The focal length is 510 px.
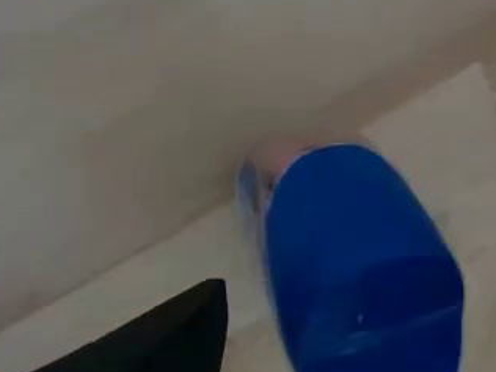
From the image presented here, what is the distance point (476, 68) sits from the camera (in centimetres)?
18.3

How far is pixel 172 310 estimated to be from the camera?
8.8cm

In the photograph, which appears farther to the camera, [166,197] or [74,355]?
[166,197]

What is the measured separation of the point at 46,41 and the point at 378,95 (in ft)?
0.355

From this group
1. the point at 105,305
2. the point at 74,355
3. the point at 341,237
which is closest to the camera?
the point at 74,355

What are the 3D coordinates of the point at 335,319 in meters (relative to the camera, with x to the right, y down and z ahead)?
(0.018, 0.027, 0.101)

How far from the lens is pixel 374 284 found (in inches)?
3.89

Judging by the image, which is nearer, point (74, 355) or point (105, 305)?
point (74, 355)

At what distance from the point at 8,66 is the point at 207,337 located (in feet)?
0.371

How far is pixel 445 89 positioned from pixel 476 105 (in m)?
0.015

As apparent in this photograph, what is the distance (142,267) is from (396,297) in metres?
0.110

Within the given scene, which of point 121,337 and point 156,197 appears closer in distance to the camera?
point 121,337

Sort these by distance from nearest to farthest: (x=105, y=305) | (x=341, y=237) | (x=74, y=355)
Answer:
1. (x=74, y=355)
2. (x=341, y=237)
3. (x=105, y=305)

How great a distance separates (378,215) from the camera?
105mm

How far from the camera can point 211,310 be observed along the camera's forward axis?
0.098 m

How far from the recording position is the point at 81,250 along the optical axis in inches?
7.18

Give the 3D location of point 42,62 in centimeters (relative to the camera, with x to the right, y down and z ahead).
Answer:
(-6.0, -3.7, 16.7)

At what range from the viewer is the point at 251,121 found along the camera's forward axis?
17.9cm

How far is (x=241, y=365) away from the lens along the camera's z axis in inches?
7.93

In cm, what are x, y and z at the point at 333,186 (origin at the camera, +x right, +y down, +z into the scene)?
(1.9, 0.0, 11.0)

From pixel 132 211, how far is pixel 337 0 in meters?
0.099

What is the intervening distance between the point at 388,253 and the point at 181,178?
0.316 ft

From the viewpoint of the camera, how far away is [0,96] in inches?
6.62
